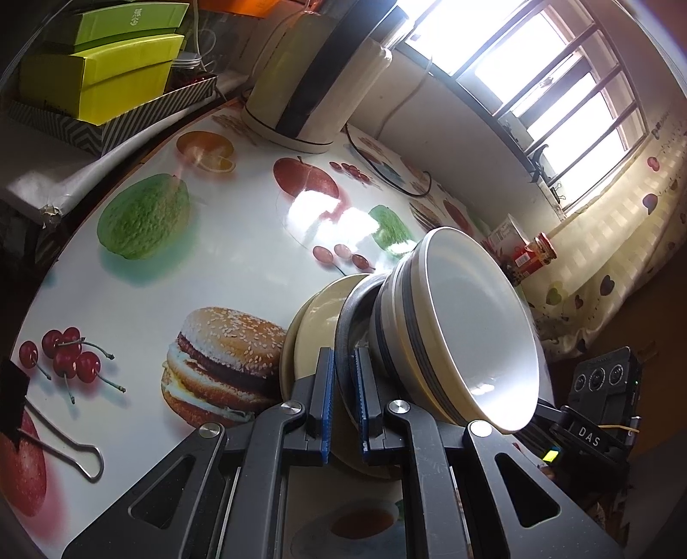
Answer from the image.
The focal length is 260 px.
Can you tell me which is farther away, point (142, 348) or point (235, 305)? point (235, 305)
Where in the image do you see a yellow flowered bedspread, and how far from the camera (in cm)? I can't answer that: there isn't a yellow flowered bedspread in the photo.
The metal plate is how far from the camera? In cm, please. 13.0 centimeters
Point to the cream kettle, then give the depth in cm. (318, 82), 22.8 centimeters
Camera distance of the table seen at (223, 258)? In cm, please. 17.8 centimeters
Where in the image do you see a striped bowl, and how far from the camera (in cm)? (464, 331), 14.7 centimeters
